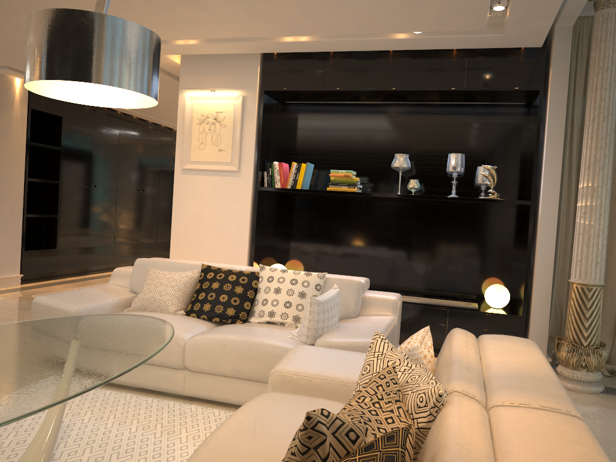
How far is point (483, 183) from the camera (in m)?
4.793
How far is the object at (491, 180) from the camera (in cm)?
461.8
